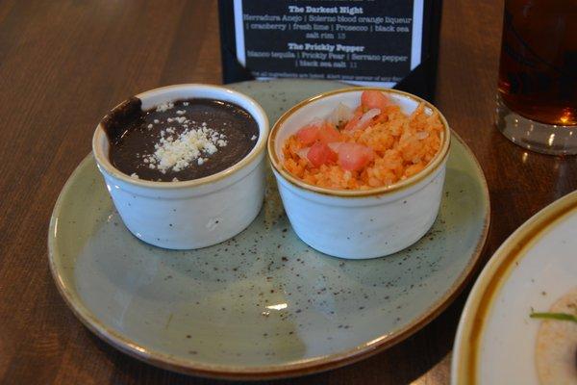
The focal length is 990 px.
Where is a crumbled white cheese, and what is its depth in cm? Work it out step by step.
Location: (184, 148)
Edge pixels: (144, 161), (225, 137)
Size in pixels = √((225 − 144)² + (161 − 137)²) = 84 px
Actual size ≈ 4.4 cm
Distance from the camera = focal length × actual size / size in pixels = 990 × 4.4 / 84 = 51.9 cm
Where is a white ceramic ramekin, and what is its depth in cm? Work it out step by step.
Location: (357, 209)
Edge pixels: (268, 138), (426, 230)
Size in pixels = √((426 − 268)² + (230 − 138)²) = 183 px
Actual size ≈ 8.9 cm
Distance from the camera = focal length × actual size / size in pixels = 990 × 8.9 / 183 = 48.1 cm
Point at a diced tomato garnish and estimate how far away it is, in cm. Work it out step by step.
Location: (354, 156)
Edge pixels: (338, 157), (374, 156)
Size in pixels = √((374 − 338)² + (157 − 156)²) = 36 px
Actual size ≈ 1.7 cm
Distance from the camera = focal length × actual size / size in pixels = 990 × 1.7 / 36 = 46.8 cm
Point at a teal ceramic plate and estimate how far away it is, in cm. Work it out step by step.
Location: (260, 277)
Edge pixels: (60, 289), (475, 262)
Size in pixels = √((475 − 60)² + (289 − 262)²) = 416 px
Actual size ≈ 20.0 cm
Distance from the camera = focal length × actual size / size in pixels = 990 × 20.0 / 416 = 47.6 cm
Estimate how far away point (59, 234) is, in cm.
50.4
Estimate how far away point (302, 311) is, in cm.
46.2
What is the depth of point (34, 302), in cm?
48.8
